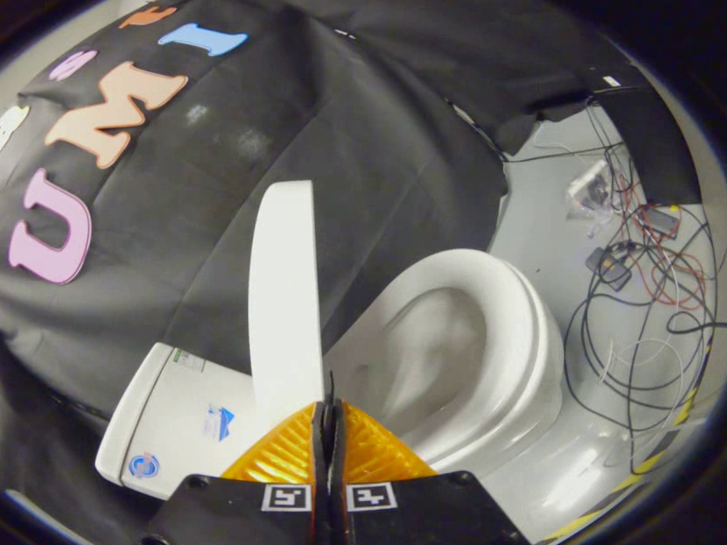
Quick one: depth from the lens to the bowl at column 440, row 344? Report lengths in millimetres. The bowl at column 440, row 344 sits about 378 mm away.
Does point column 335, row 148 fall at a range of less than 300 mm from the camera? no
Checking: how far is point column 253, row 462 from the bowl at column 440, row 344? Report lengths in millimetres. Estimated: 338 mm.
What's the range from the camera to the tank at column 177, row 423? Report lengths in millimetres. Approximately 288 mm.
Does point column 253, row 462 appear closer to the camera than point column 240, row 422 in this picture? yes
